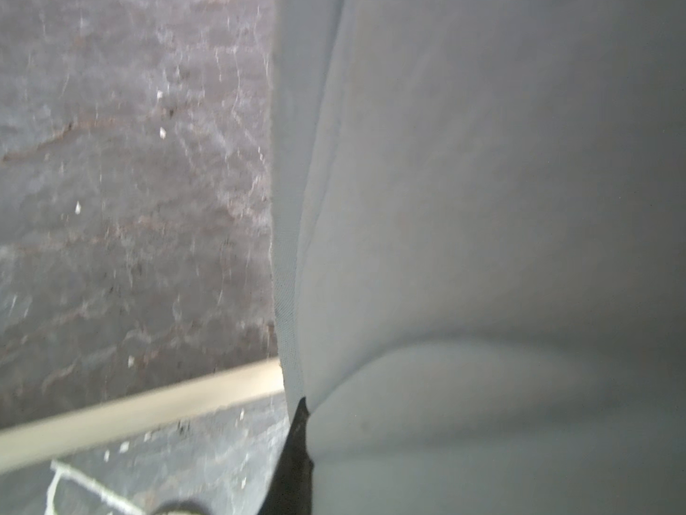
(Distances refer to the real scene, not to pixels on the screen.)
Euclidean the spot at pixel x=267, y=388–the spot at pixel x=278, y=471 ... 9.0 cm.
the spot at pixel x=278, y=471 or the spot at pixel x=40, y=287 farther away ... The spot at pixel x=40, y=287.
range to the spot at pixel x=267, y=388 ... 16.1 cm.
lens-to-spot at pixel x=19, y=2 distance ... 16.9 cm.
the spot at pixel x=40, y=287 distance from the spot at pixel x=74, y=107 ... 9.5 cm.
